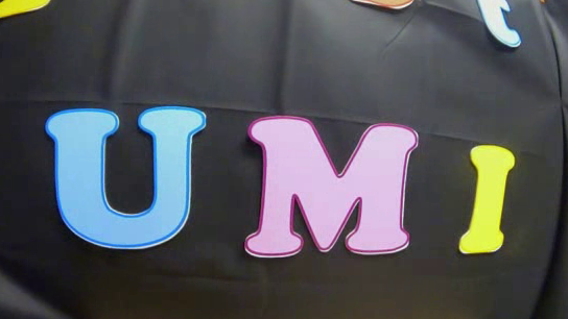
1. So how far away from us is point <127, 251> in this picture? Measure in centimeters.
62.3 cm from the camera.
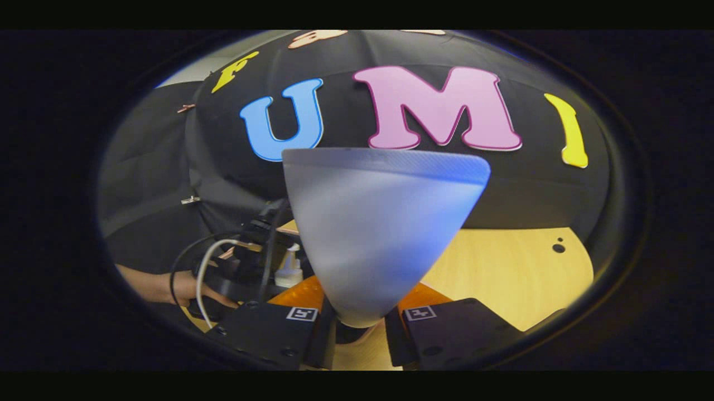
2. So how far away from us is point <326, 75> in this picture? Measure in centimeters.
34.3 cm from the camera.
